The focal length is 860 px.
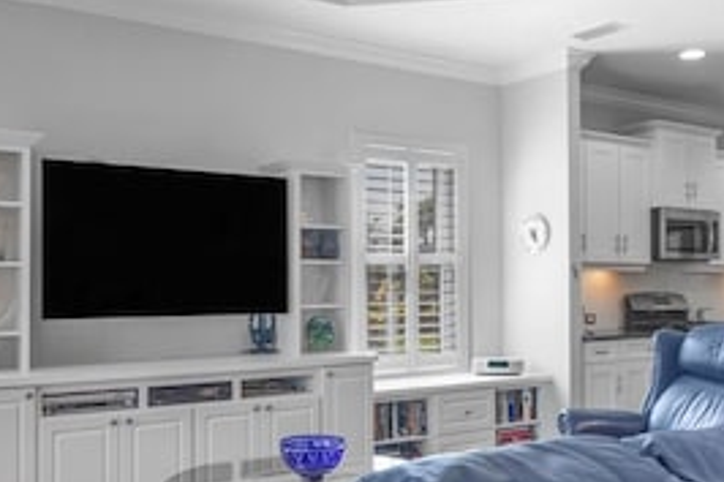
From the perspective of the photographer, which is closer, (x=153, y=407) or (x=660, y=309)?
(x=153, y=407)

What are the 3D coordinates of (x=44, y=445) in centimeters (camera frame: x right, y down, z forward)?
(-147, 95, 396)

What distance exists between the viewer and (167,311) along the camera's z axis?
4685 millimetres

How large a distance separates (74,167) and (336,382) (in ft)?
5.91

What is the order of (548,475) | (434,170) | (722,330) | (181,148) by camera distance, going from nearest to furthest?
(548,475)
(722,330)
(181,148)
(434,170)

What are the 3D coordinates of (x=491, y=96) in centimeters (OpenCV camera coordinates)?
(94, -103, 632)

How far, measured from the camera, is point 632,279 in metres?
7.00

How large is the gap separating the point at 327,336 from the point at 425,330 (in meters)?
0.90

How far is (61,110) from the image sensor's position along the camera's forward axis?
4634 mm

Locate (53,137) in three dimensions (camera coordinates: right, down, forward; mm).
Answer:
(-1616, -529, 4607)

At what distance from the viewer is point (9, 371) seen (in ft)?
13.6

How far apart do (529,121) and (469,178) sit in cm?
57

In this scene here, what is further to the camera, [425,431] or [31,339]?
[425,431]

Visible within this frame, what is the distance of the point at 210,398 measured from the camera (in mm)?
4419

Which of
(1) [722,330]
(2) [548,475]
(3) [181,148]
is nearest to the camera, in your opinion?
(2) [548,475]

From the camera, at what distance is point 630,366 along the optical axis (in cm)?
608

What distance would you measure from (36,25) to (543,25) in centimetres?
286

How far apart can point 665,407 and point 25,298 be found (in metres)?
3.17

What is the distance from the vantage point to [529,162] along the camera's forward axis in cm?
607

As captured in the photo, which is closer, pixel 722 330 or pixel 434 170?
pixel 722 330

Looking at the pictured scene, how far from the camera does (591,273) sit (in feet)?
22.0

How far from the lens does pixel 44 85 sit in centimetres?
460

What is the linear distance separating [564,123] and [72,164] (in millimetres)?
3161
